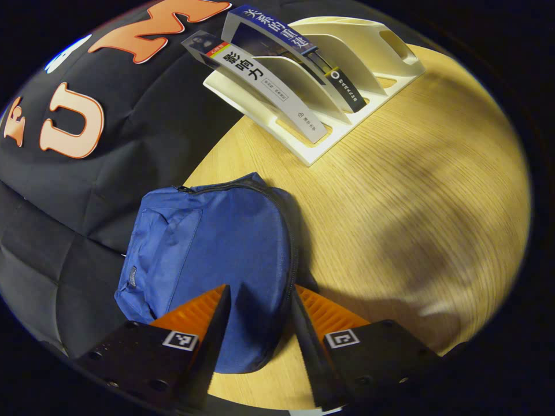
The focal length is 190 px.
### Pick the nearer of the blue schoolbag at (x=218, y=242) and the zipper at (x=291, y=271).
I'd say the zipper.

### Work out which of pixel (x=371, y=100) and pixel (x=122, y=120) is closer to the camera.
Pixel (x=371, y=100) sits closer.

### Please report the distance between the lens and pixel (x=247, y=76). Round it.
Its depth is about 15 centimetres.

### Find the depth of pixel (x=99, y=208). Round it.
Estimated at 49 centimetres.

